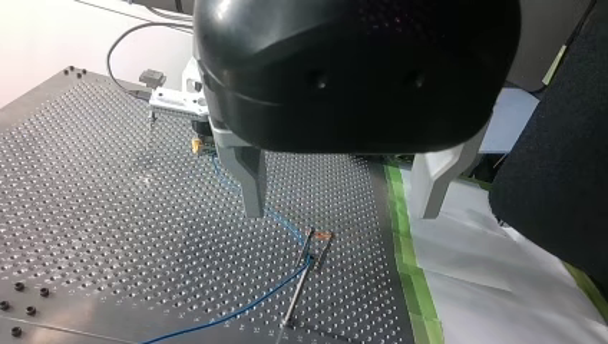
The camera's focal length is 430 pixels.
Query: Which is the more distant of point column 93, row 56 and point column 78, row 323?
[1] point column 78, row 323
[2] point column 93, row 56
Result: [2]
Query: distance from camera to point column 204, row 231?
[1] 49.8 centimeters
[2] 71.4 centimeters
Result: [2]
Query: I want the one farther from the camera, point column 526, row 33 or point column 2, row 158.
[1] point column 2, row 158
[2] point column 526, row 33
Result: [2]
Query: Is point column 78, row 248 out past 27 centimeters from the camera?
[1] No
[2] Yes
Result: [2]
